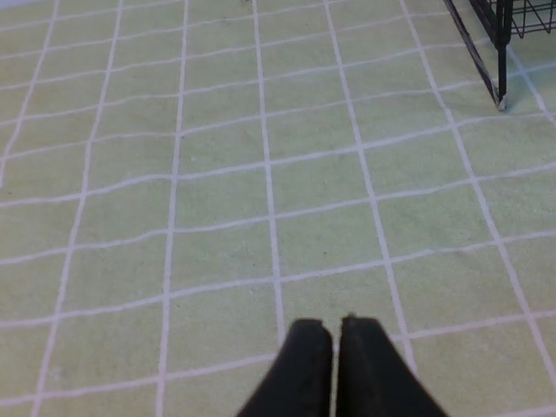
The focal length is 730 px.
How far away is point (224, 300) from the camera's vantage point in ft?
1.033

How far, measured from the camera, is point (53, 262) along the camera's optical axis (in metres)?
0.351

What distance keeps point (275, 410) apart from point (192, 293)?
237 millimetres

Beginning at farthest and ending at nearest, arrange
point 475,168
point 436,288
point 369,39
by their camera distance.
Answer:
point 369,39
point 475,168
point 436,288

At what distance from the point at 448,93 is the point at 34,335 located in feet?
0.795

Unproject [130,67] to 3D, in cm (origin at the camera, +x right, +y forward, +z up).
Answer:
(-9.5, 47.4, 9.1)

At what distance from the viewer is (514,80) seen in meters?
0.395

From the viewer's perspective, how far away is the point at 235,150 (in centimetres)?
39.2

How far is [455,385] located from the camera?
264 mm

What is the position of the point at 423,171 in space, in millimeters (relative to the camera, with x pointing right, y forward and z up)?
(71, 353, 18)

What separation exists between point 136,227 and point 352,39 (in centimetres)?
19.0

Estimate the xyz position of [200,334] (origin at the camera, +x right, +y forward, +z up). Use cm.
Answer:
(-3.2, 30.4, -5.2)

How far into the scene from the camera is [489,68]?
40.1 centimetres

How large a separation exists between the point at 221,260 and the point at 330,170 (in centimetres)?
7.5

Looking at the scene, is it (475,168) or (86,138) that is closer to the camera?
(475,168)

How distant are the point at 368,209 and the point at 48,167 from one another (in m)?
0.182

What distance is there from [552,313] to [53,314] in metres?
0.209

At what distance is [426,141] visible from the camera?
37.0 centimetres

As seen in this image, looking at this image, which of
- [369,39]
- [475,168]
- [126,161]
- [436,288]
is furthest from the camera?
[369,39]

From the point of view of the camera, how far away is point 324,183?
360 millimetres

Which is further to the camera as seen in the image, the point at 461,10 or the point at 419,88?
the point at 461,10

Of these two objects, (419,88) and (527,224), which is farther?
(419,88)

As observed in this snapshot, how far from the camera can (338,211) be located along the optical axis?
1.126 ft
